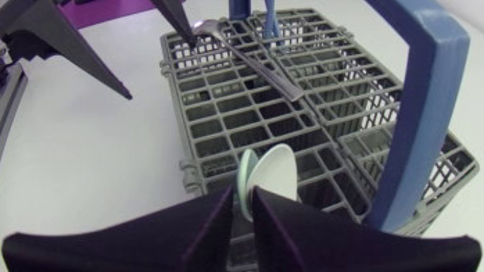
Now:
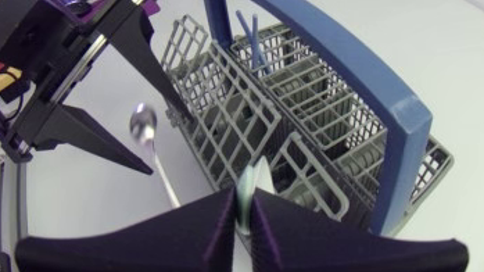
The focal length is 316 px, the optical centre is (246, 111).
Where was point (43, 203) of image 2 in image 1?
[19, 156]
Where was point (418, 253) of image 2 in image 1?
on the gripper
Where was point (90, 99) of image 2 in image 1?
hidden
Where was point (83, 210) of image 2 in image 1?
[57, 169]
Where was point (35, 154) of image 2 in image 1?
[25, 109]
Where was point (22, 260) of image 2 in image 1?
on the gripper
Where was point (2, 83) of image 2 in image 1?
hidden
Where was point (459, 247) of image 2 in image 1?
on the gripper
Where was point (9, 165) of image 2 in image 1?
out of view
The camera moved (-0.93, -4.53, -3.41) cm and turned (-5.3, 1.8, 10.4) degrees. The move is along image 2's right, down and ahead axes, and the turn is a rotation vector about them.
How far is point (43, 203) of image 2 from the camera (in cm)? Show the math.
Same point in image 1: (19, 156)
Lens distortion: too large to triangulate
Depth by eye ≈ 35.1 cm
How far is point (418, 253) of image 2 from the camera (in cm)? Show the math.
Same point in image 1: it moves with the camera, so can't triangulate
Depth by eye ≈ 3.9 cm
